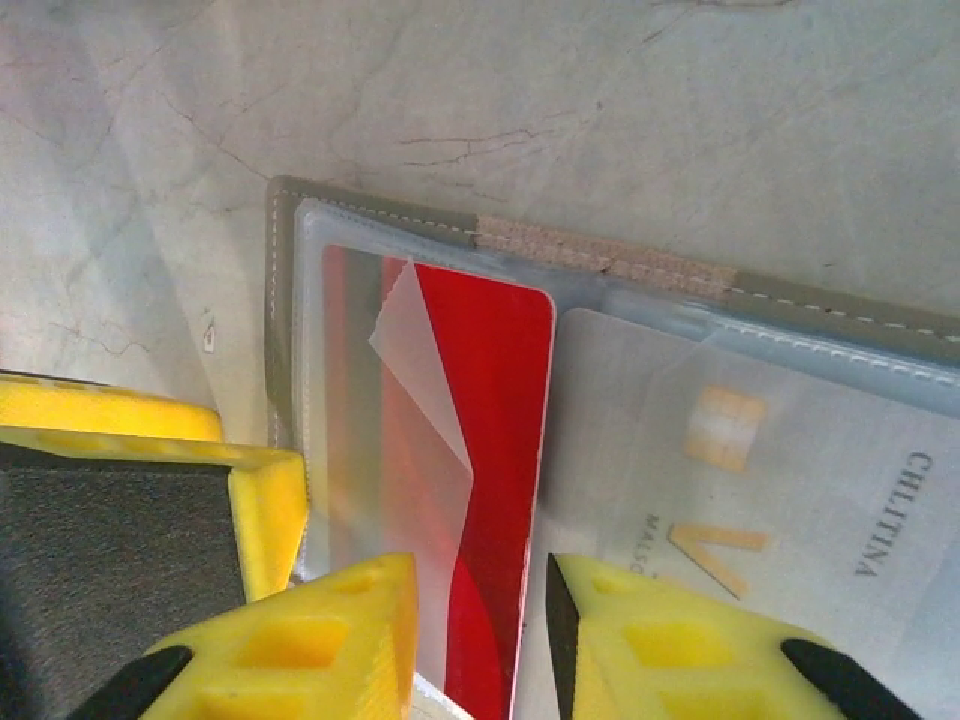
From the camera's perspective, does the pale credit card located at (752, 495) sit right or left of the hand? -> right
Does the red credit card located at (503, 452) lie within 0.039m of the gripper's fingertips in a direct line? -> yep
